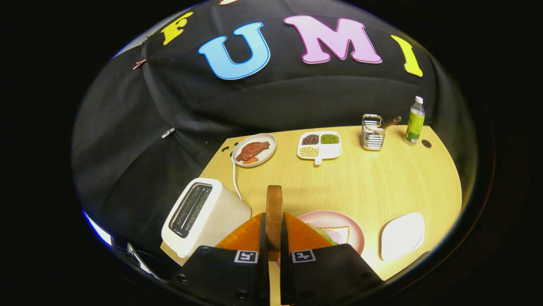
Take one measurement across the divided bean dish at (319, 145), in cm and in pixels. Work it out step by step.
Real size: about 16.1 cm
Opposite edges: (297, 149), (342, 146)
Size in the image = sqrt((342 - 297)^2 + (149 - 146)^2) = 45 px
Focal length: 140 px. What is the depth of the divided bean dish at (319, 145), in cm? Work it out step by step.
Distance from the camera = focal length * real size / size in the image = 140 * 16.1 / 45 = 50.1 cm
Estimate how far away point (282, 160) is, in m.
0.502
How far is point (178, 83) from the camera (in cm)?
55.4
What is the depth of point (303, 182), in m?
0.397
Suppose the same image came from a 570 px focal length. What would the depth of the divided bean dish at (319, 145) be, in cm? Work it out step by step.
Distance from the camera = focal length * real size / size in the image = 570 * 16.1 / 45 = 203.9 cm
